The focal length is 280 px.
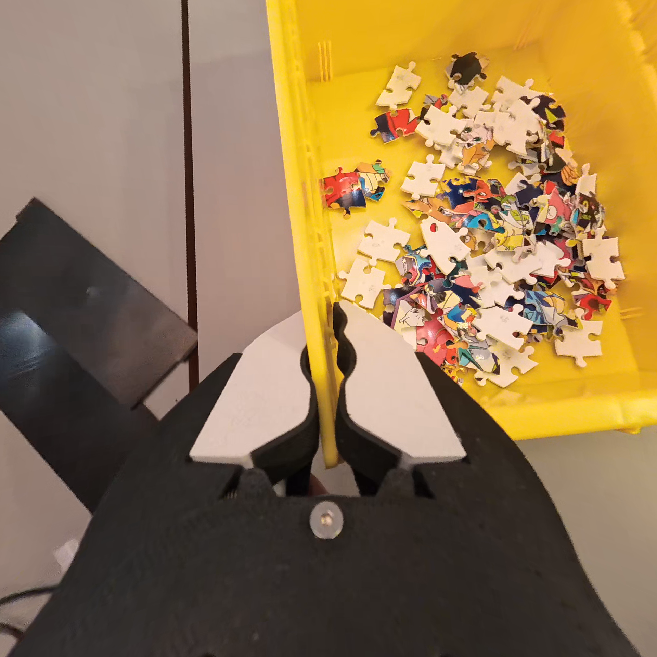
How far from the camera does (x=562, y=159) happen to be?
0.196m

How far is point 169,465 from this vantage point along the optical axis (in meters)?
0.061

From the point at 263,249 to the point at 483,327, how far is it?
164 mm

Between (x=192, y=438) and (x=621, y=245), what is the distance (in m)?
0.259

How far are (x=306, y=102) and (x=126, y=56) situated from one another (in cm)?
24.3

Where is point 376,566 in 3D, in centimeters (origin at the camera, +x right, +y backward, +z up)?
(0.8, -4.3, -3.8)

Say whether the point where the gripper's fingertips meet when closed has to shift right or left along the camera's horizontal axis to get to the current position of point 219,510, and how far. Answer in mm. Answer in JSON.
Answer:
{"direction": "left", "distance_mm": 20}

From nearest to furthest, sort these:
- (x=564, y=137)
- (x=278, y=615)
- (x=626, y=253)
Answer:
1. (x=278, y=615)
2. (x=626, y=253)
3. (x=564, y=137)

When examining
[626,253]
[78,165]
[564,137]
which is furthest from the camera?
[78,165]

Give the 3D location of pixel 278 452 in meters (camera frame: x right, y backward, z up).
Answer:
(-0.012, -0.066, -0.030)

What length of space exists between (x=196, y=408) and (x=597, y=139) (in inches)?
11.07

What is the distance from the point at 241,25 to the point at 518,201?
0.918ft

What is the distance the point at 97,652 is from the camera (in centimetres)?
3.6

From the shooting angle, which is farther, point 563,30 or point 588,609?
point 563,30

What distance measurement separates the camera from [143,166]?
9.26 inches

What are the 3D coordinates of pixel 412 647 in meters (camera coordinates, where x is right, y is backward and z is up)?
(0.011, -0.037, -0.042)

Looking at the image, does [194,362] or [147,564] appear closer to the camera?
[147,564]

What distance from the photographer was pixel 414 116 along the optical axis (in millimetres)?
211

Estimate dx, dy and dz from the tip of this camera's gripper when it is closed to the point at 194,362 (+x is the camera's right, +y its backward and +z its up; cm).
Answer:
(-10.1, -6.6, -3.6)

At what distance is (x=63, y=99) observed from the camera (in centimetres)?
25.0

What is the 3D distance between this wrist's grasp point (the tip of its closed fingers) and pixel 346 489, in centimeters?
12.1

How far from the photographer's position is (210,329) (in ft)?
0.659

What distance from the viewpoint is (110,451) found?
19.8cm

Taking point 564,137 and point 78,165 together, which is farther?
point 78,165

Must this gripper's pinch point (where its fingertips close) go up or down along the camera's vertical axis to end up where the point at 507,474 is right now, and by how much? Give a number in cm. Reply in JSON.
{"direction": "down", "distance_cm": 4.2}

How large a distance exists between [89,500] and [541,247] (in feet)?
1.169

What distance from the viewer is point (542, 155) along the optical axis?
7.62 inches
